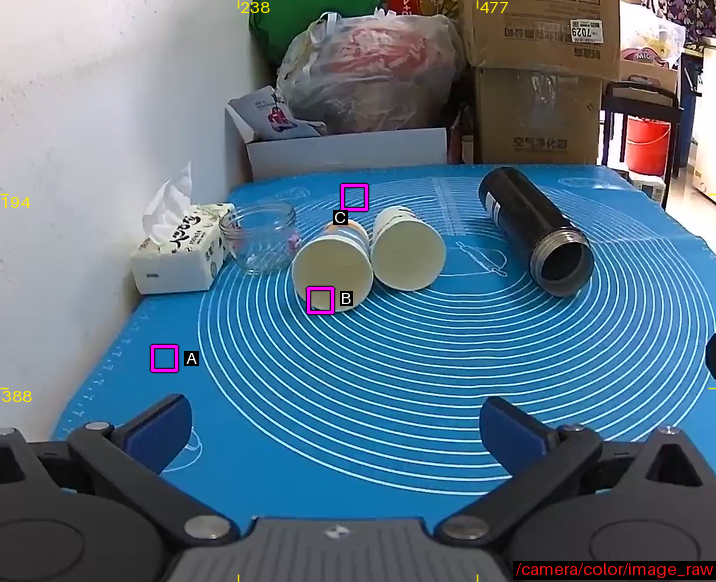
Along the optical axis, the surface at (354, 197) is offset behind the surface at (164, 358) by twenty-seven centimetres.
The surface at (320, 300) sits thirty-eight centimetres from the camera.
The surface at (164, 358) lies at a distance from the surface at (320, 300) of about fourteen centimetres.
